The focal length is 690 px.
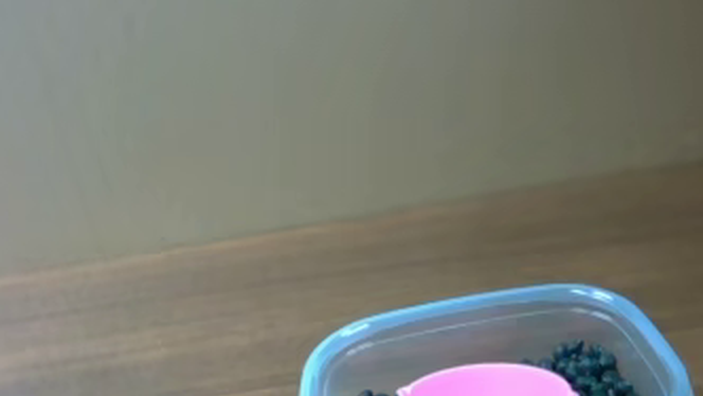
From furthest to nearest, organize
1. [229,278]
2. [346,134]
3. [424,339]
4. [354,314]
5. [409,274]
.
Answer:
[346,134] → [229,278] → [409,274] → [354,314] → [424,339]

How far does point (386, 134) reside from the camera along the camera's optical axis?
2.007 ft

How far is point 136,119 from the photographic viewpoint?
23.71 inches

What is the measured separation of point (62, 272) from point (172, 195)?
0.121m

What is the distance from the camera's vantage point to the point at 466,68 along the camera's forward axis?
590mm

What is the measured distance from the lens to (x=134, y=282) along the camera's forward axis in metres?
0.595

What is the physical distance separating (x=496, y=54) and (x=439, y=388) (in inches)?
14.02

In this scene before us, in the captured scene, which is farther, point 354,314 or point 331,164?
point 331,164

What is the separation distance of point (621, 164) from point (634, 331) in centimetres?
36.4

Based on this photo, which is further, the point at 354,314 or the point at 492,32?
the point at 492,32

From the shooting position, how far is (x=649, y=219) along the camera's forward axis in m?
0.537

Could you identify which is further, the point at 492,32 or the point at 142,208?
the point at 142,208

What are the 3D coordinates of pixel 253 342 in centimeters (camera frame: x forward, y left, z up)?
(47.8, 6.6, -9.9)

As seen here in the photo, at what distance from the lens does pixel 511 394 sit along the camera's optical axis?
1.002 ft

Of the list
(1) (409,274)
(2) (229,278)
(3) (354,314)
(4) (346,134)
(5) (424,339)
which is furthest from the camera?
(4) (346,134)

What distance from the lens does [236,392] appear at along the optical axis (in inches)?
16.84

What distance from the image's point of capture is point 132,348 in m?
0.499

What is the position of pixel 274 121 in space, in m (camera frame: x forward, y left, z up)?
(0.605, 0.064, 0.065)

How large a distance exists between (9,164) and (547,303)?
0.483 meters

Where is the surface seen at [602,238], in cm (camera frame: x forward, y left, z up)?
(52.1, -19.8, -3.1)

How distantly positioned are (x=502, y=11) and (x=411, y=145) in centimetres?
13.8

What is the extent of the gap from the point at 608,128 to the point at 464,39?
6.30 inches

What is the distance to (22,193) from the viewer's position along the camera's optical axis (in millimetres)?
626
